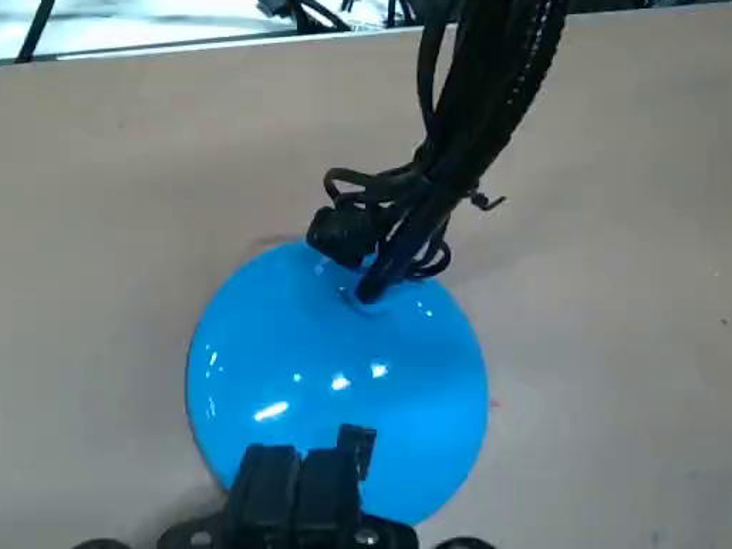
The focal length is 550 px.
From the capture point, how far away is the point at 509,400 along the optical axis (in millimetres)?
276

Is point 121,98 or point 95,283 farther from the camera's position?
point 121,98

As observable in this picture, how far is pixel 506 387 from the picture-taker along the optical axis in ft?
0.91

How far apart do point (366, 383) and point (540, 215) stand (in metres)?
0.15

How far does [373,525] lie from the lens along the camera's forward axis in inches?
4.13

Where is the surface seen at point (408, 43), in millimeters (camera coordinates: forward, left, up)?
(355, -26, 145)

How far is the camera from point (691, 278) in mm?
347

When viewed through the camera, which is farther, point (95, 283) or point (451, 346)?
point (451, 346)

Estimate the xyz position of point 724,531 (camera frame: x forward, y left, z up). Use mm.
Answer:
(281, -182, -131)

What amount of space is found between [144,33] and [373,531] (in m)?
0.30

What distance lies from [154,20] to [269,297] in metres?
0.19

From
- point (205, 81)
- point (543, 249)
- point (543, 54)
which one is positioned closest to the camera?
point (543, 54)

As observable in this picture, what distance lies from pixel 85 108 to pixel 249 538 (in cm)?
24.3

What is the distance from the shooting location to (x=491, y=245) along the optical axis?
0.31 m

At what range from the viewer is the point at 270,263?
0.832 ft

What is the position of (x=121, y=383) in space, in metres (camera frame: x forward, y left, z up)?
(0.225, 0.103, -0.046)

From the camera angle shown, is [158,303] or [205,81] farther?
[205,81]

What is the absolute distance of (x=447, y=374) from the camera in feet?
0.85

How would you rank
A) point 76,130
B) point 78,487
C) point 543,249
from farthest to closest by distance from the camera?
1. point 543,249
2. point 76,130
3. point 78,487

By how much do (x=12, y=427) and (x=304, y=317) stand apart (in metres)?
0.13

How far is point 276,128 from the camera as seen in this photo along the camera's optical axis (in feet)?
0.98

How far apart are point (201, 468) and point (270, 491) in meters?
0.12

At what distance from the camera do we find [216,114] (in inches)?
11.51
